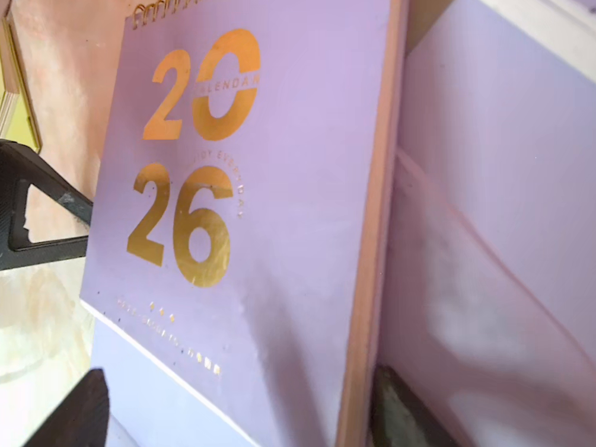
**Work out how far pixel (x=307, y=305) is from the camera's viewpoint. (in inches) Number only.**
4.1

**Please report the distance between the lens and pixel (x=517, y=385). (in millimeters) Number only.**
95

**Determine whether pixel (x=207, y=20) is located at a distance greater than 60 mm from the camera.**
Yes.

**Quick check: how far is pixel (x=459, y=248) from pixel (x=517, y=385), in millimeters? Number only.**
27

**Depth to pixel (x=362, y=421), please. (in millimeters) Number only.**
103

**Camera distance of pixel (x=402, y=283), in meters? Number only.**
0.109

